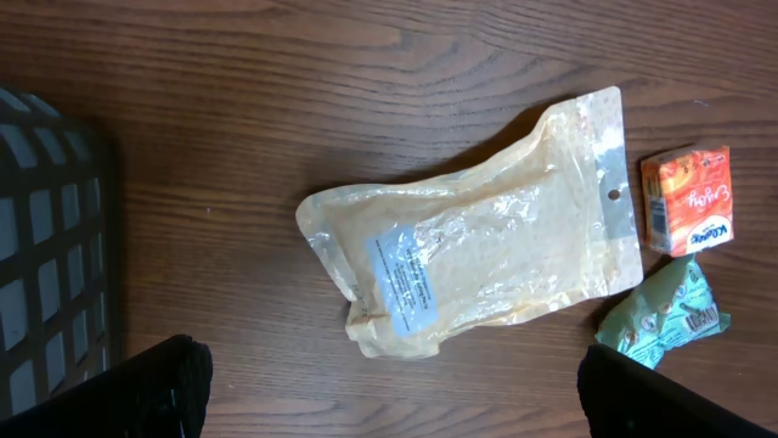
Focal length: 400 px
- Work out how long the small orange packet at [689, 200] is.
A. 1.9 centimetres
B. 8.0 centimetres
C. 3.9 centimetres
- B
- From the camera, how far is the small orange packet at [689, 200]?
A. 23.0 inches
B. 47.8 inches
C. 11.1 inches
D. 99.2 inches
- C
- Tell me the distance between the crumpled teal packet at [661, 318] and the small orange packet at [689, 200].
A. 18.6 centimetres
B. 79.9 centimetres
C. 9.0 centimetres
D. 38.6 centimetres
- C
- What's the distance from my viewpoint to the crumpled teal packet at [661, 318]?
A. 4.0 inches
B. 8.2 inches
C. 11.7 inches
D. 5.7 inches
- C
